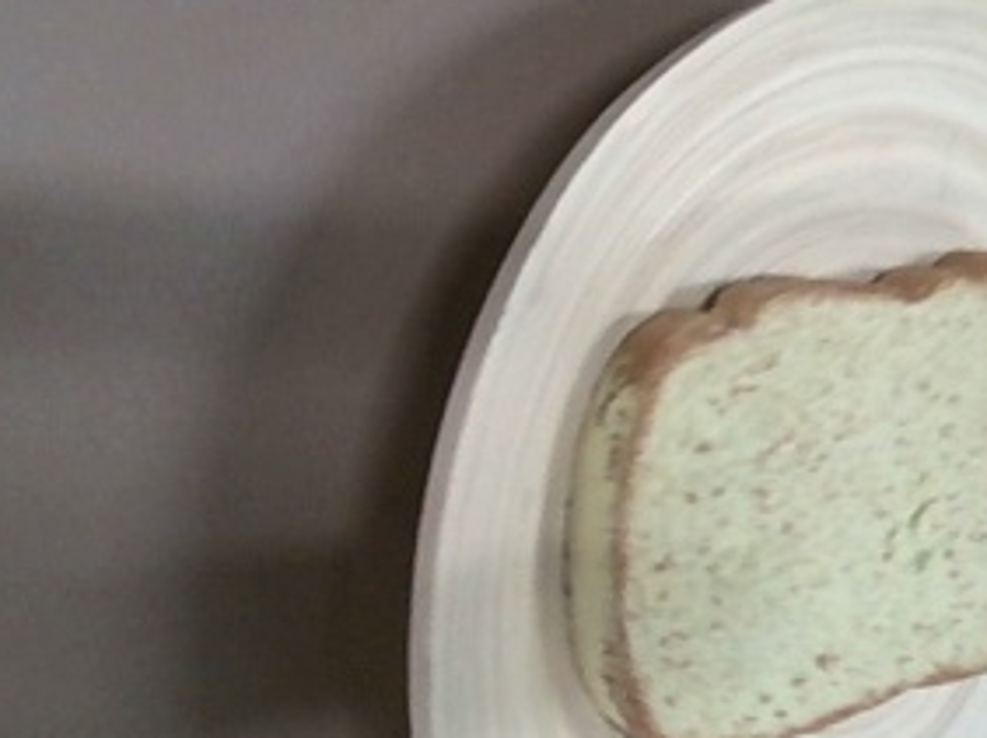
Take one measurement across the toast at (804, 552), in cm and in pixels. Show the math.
Actual size ≈ 11.3 cm
Edges: (771, 278), (825, 726)
Size in pixels = sqrt((825 - 771)^2 + (726 - 278)^2) = 451 px
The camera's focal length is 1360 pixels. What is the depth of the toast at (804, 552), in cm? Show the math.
Distance = focal length * actual size / size in pixels = 1360 * 11.3 / 451 = 34.1 cm
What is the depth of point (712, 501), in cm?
30.2
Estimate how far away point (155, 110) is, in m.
0.264
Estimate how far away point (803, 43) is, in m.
0.312
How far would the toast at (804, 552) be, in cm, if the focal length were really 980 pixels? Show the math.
Distance = focal length * actual size / size in pixels = 980 * 11.3 / 451 = 24.6 cm
